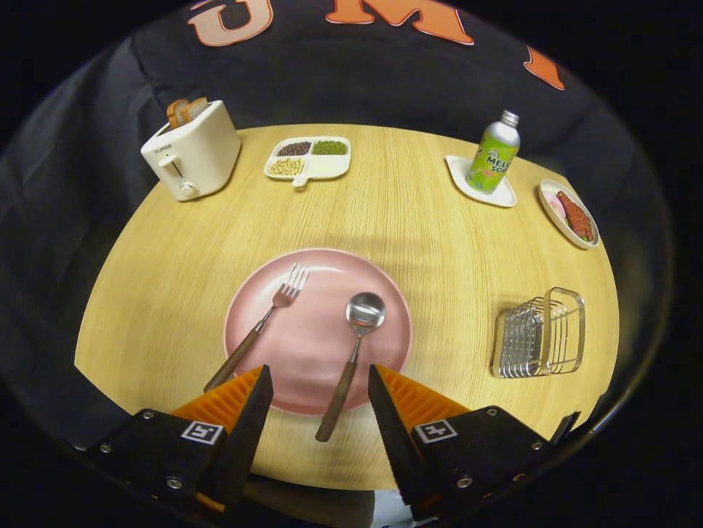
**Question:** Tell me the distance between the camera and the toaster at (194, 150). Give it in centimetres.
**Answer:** 28.2 cm.

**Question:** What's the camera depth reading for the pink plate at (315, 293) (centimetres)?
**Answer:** 28.6 cm.

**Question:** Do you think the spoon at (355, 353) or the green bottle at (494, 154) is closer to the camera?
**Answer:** The spoon.

